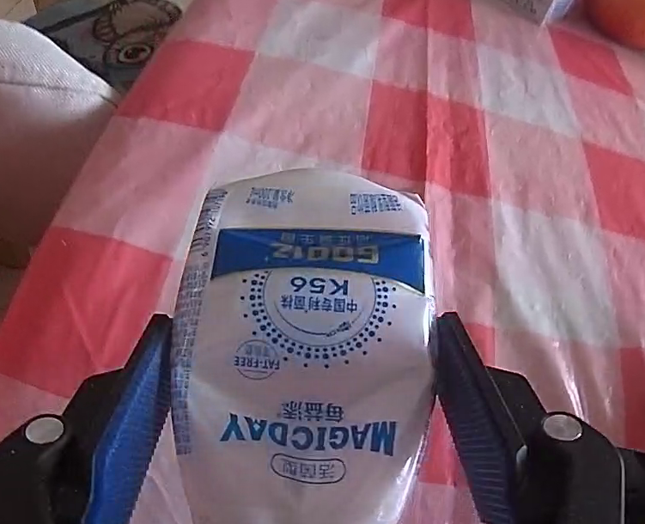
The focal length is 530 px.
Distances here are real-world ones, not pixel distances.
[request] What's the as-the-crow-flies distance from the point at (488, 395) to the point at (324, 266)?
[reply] 1.6 inches
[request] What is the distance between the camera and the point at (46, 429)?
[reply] 2.9 inches
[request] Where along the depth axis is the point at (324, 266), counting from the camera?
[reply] 4.2 inches
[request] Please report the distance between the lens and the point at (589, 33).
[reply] 12.1 inches
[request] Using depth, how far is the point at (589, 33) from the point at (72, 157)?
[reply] 13.0 inches
